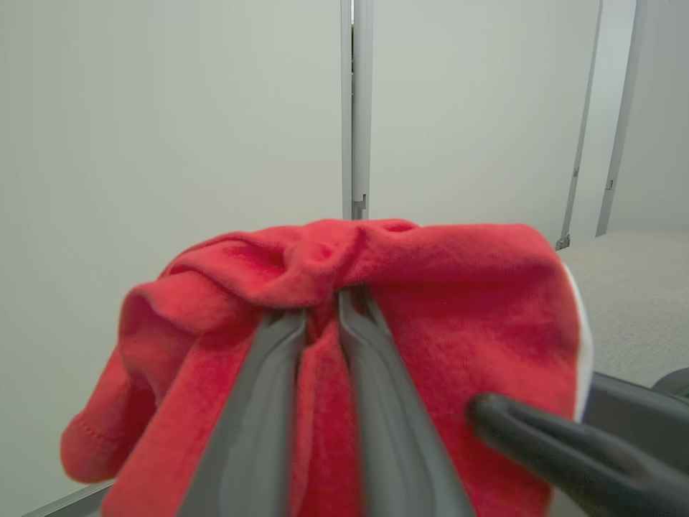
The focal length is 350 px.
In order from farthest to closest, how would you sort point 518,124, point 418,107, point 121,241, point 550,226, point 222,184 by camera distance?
1. point 550,226
2. point 518,124
3. point 418,107
4. point 222,184
5. point 121,241

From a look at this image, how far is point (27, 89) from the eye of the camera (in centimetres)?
40.8

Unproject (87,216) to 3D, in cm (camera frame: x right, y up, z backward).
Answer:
(-37.2, 6.1, -48.7)

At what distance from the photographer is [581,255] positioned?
796 mm

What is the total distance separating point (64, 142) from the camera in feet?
1.465

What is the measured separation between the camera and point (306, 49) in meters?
0.619

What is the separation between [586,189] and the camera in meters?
1.429

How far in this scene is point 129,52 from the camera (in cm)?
46.3

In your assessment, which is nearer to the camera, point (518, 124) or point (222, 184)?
point (222, 184)

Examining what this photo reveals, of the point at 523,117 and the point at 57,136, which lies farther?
the point at 523,117

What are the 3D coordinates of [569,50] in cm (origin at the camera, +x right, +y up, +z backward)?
(74.8, 69.1, -114.3)

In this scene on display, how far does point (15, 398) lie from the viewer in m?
0.488

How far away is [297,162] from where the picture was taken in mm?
672

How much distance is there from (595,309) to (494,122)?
0.656m

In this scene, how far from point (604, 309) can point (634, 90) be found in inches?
44.17

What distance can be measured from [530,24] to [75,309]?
128.6 centimetres

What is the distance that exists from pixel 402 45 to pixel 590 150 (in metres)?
1.050

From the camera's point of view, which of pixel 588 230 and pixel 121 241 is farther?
pixel 588 230

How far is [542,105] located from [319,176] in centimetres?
87.8

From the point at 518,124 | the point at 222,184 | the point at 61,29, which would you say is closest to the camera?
the point at 61,29

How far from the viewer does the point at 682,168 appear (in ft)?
3.702

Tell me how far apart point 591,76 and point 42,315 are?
1746mm

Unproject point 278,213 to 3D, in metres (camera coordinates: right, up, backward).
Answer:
(-0.128, 0.087, -0.676)
